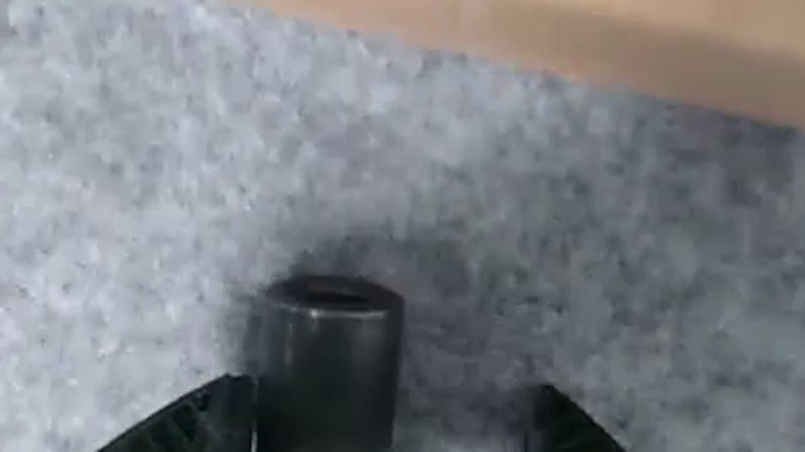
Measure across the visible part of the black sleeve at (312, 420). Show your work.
True span ≈ 1.7 cm
Edges: (256, 415), (391, 428)
Span in pixels = √((391 - 256)² + (428 - 415)²) = 136 px
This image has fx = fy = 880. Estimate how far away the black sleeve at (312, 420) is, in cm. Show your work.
Distance = focal length × true span / span in pixels = 880 × 1.7 / 136 = 11.0 cm
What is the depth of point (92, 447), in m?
0.126
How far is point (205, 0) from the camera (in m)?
0.114
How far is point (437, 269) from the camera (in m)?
0.119
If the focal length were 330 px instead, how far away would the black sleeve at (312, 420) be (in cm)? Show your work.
Distance = focal length × true span / span in pixels = 330 × 1.7 / 136 = 4.1 cm
